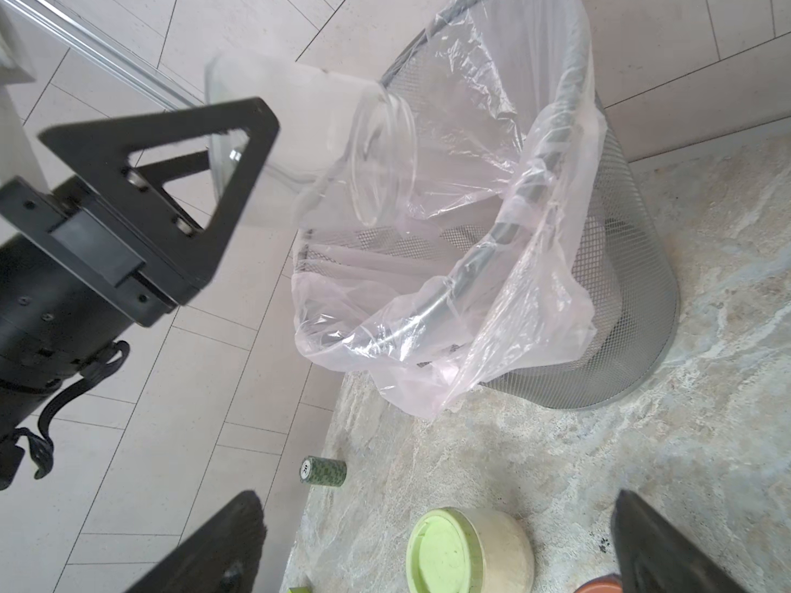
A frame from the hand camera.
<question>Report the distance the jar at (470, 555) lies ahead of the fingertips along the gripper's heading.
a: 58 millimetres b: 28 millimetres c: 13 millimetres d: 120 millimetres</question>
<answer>d</answer>
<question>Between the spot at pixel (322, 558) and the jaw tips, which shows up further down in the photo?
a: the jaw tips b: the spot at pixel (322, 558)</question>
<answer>b</answer>
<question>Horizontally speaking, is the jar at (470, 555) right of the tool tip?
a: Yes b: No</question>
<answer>a</answer>
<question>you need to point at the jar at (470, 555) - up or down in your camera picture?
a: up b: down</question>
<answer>b</answer>
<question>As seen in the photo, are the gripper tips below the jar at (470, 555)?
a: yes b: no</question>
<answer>b</answer>
